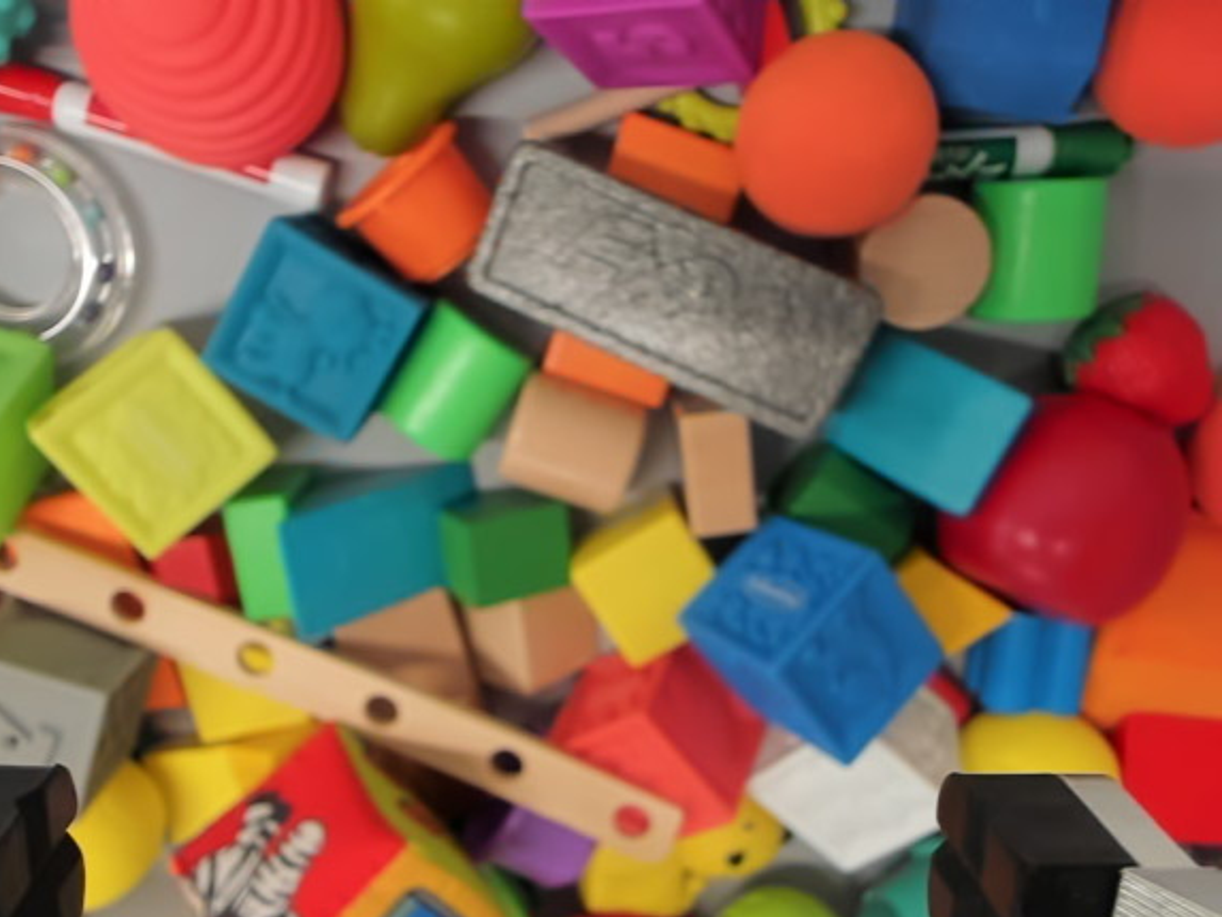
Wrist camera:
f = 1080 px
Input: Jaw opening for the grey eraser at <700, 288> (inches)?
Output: 2.0 in.
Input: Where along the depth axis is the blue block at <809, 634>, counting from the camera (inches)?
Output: 13.6 in.
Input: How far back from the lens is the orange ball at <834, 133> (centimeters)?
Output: 31.8 cm.
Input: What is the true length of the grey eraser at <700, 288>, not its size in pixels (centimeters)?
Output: 12.9 cm.
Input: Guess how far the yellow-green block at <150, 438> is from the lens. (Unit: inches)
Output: 14.3 in.
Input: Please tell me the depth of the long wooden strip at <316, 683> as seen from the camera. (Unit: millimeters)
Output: 401 mm.
